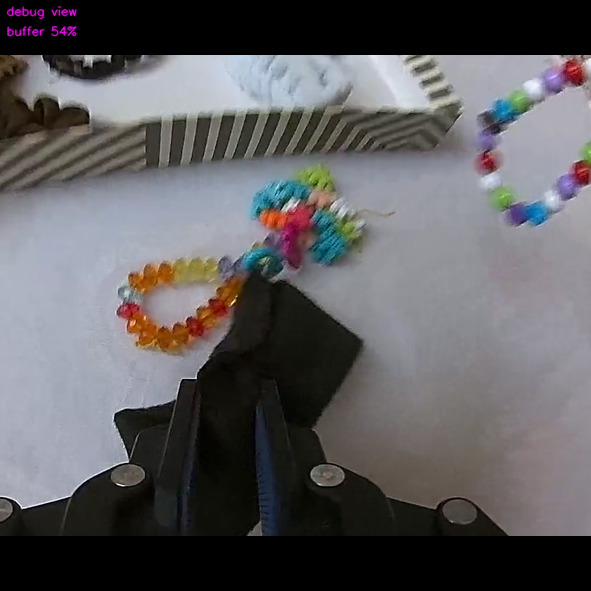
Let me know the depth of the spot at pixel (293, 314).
Close to 16.1 centimetres.

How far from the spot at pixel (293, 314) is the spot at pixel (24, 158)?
Estimated: 13.1 centimetres.

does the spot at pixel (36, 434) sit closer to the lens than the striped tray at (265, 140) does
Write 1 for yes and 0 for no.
1

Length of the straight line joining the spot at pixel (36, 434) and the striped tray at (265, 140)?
It comes to 16.8 centimetres.

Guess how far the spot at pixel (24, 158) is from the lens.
The spot at pixel (24, 158) sits about 15.0 centimetres away.

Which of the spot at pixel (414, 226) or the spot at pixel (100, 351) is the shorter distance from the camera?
The spot at pixel (100, 351) is closer.

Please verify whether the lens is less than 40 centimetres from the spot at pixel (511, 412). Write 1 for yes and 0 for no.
1

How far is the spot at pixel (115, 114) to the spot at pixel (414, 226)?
I get 17.3 centimetres.

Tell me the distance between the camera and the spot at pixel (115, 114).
I'd say 20.1 centimetres.

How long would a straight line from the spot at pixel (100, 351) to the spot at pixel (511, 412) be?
Best guess: 20.8 centimetres.

